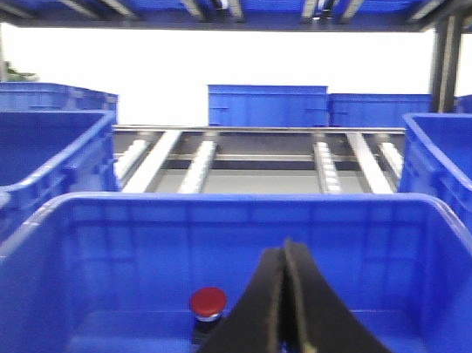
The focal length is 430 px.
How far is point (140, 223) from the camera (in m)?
0.462
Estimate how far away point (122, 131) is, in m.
1.019
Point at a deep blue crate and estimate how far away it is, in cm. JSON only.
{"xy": [256, 105], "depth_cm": 124.6}
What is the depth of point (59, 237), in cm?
44.1
